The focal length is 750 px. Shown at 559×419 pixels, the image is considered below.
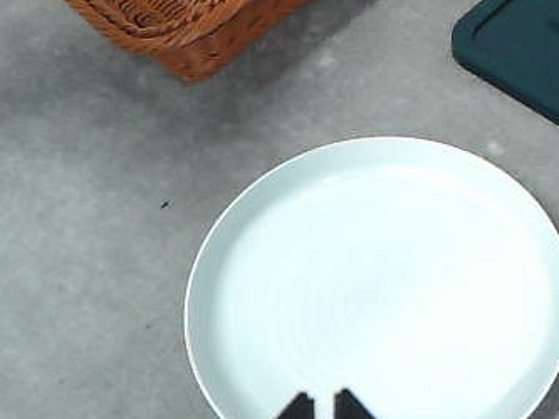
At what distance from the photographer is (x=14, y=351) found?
1.326ft

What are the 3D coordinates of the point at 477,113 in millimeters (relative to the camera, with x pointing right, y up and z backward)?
(113, 55, -429)

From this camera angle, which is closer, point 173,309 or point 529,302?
point 529,302

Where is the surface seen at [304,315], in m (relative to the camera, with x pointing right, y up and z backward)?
(0.013, -0.053, -0.375)

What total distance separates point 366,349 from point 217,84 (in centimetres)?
20.9

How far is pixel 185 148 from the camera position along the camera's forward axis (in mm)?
460

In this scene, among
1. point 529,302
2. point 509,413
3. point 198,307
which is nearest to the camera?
point 509,413

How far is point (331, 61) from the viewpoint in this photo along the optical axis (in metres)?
0.475

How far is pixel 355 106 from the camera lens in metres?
0.450

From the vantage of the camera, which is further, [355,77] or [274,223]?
[355,77]

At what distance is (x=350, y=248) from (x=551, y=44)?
0.177 meters

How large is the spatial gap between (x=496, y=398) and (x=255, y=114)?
0.732ft

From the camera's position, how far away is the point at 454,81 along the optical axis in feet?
1.460

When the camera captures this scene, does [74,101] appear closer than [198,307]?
No

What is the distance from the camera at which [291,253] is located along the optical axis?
0.396m

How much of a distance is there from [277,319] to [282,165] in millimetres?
86

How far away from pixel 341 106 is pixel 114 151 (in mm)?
141

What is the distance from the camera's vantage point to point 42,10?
563 millimetres

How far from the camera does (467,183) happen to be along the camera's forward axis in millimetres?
391

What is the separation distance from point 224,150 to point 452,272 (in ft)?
0.521

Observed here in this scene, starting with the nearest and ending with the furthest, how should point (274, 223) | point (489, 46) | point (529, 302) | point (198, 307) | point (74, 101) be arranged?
point (529, 302), point (198, 307), point (274, 223), point (489, 46), point (74, 101)

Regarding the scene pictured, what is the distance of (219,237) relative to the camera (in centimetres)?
39.7

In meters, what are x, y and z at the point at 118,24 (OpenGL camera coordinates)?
(-0.090, 0.104, -0.437)
